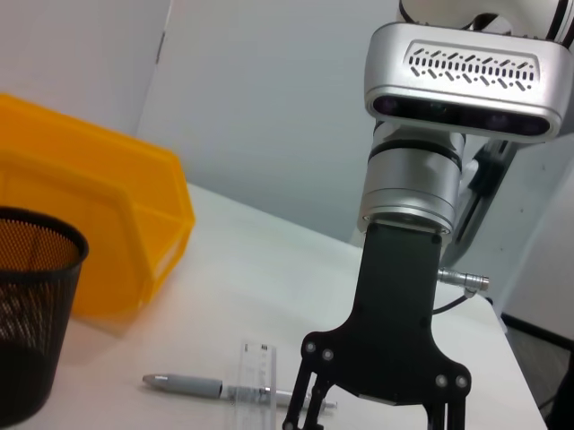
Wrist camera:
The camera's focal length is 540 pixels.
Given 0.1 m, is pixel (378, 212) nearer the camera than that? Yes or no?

no

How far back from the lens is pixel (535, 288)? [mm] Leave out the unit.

2773

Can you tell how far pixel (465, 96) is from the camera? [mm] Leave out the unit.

221

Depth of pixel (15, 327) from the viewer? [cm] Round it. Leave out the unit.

29

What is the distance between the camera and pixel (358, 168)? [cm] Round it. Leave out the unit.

90

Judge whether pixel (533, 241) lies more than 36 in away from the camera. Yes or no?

yes

